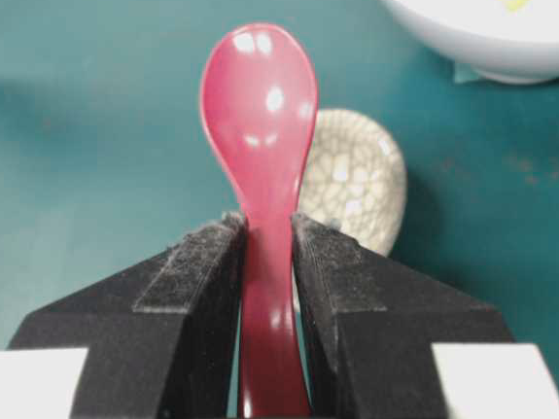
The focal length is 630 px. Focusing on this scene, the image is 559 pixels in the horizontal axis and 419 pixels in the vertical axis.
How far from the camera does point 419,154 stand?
269mm

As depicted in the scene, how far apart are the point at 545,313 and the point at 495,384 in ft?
0.546

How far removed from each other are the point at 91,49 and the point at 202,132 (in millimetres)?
96

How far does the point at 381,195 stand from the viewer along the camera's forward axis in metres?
0.240

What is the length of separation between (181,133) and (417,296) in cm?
22.1

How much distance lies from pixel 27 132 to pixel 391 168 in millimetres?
188

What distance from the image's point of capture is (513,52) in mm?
219

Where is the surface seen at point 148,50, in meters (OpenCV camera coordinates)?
(-0.070, -0.085, 0.335)

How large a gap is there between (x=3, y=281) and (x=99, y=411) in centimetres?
22.5

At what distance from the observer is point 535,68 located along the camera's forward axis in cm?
22.8

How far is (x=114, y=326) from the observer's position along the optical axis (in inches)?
3.26

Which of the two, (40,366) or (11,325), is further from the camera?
(11,325)

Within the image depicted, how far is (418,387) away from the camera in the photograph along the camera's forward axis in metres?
0.072

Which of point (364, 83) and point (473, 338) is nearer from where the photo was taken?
point (473, 338)

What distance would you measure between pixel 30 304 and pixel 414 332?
0.714 feet

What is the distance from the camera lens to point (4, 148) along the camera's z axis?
1.030 feet

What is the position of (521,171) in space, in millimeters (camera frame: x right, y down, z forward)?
(98, -15, 256)

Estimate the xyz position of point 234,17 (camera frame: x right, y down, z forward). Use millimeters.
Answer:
(-24, -102, 337)

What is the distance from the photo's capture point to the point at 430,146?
0.886ft

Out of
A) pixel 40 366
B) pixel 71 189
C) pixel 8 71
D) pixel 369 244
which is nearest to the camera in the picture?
pixel 40 366

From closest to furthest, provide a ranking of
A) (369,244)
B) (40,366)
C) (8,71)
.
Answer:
1. (40,366)
2. (369,244)
3. (8,71)

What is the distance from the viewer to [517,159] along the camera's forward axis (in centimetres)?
25.9

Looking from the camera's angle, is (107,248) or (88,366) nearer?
(88,366)
